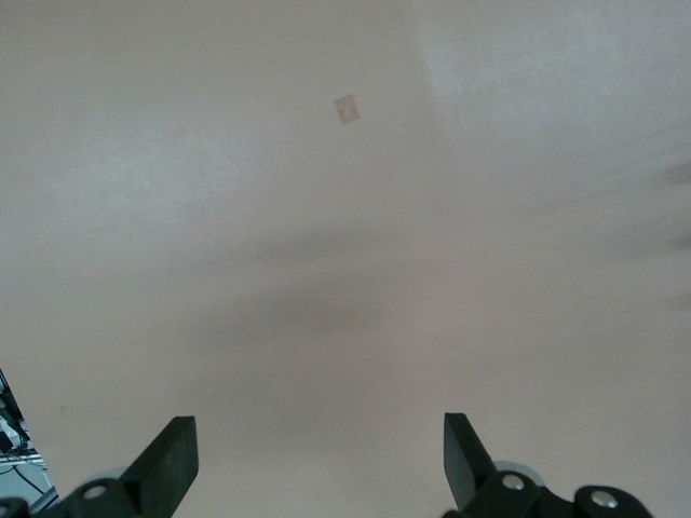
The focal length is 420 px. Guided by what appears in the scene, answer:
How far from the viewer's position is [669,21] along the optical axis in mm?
426

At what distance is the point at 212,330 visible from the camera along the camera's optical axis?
2.008 ft

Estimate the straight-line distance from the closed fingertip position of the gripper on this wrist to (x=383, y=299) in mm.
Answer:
394

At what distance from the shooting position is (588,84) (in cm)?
45.2

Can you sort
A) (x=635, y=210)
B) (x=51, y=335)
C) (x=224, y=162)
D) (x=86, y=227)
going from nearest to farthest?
(x=635, y=210)
(x=224, y=162)
(x=86, y=227)
(x=51, y=335)

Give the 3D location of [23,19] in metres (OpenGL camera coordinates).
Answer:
(-0.424, 0.317, -0.543)

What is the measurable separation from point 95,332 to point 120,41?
42.4 centimetres

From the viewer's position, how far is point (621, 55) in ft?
1.444

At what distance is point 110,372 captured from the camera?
0.665m

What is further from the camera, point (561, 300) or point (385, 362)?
point (385, 362)

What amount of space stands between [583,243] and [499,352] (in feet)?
0.558

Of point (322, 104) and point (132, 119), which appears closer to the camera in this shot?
point (322, 104)

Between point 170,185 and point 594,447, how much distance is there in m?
0.671

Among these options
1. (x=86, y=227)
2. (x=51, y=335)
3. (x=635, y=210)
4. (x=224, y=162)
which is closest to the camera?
(x=635, y=210)

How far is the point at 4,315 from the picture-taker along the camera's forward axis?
67.3 centimetres

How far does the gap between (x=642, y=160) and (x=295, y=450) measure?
60.1 centimetres

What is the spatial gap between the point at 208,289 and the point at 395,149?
0.323 m

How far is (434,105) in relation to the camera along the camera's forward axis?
0.484 m

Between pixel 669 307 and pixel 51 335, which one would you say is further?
pixel 51 335

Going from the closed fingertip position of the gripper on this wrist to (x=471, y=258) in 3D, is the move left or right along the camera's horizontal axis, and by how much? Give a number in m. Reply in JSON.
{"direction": "right", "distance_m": 0.163}

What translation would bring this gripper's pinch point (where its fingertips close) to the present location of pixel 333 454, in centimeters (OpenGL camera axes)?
(-1.4, -22.7, -46.6)

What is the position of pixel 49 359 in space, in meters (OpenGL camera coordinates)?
(-0.492, -0.158, -0.681)

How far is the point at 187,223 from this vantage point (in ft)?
1.891

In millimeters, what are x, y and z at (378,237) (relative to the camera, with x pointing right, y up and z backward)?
(38, 33, -535)

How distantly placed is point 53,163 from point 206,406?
1.375ft

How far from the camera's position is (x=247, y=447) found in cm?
65.4

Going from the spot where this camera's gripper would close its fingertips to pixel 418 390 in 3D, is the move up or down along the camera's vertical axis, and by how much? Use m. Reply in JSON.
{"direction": "down", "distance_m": 0.113}
